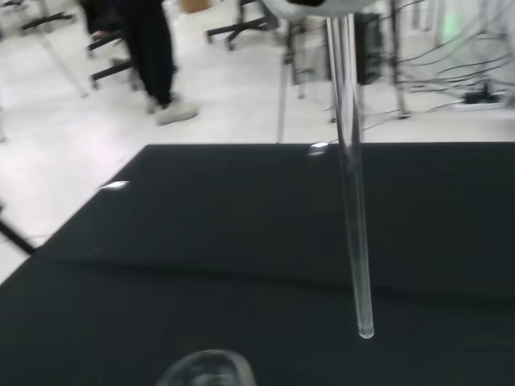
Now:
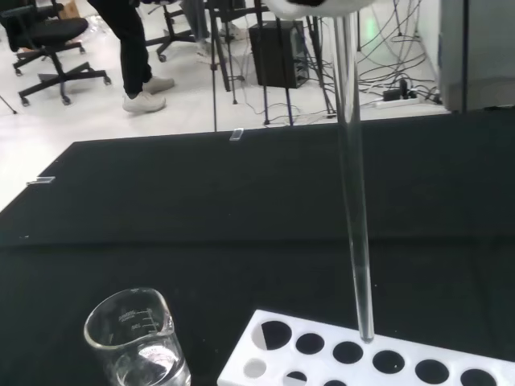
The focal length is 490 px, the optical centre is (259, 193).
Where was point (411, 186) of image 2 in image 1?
out of view
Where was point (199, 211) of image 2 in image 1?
[277, 239]
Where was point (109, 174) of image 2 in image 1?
[182, 185]
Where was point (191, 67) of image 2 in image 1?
[260, 57]
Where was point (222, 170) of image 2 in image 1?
[302, 190]
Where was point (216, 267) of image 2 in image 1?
[298, 311]
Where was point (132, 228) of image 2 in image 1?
[205, 252]
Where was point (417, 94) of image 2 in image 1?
[499, 98]
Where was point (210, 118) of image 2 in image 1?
[276, 112]
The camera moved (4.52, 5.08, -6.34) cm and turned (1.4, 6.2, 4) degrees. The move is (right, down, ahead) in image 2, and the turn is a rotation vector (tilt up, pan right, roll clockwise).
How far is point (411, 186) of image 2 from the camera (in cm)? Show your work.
In image 1: out of view, so can't triangulate
Estimated depth ≈ 67.6 cm
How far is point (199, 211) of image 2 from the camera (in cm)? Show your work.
In image 1: (277, 239)
Lens distortion: small
Corrected for the turn = (277, 239) rotated by (-1.4, -6.2, -4) degrees = (228, 252)
Disparity in y = 252 - 211 = 41 px
Pixels from centre = 252 - 193 = 59 px
Depth = (focal length * move down - pixels from centre * move ahead) / disparity = (490 * 5.08 - 59 * (-6.34)) / 41 = (2489.2 - (-374.06)) / 41 = 2863.26 / 41 = 69.8 cm
